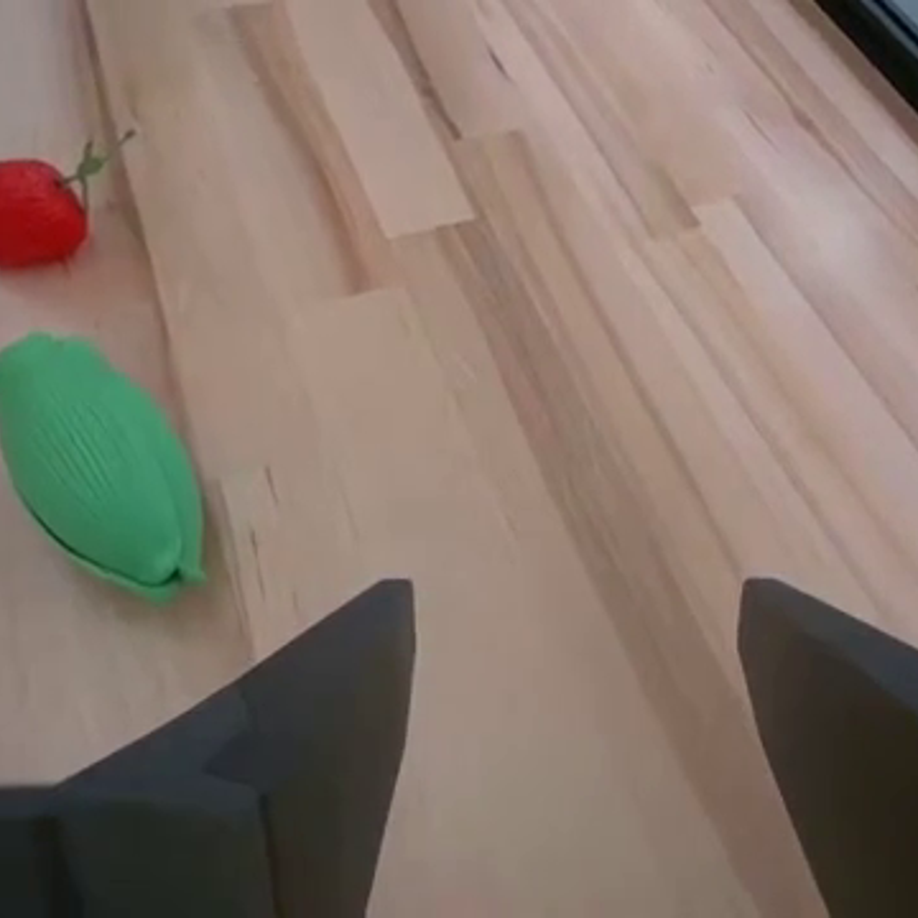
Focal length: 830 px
What direction, left or right, puts the gripper in line with the bumpy green pod?
A) left
B) right
Answer: A)
Tool tip moves 2.7 inches along its heading. Still short of the bumpy green pod afterwards?
A) No
B) Yes
Answer: B)
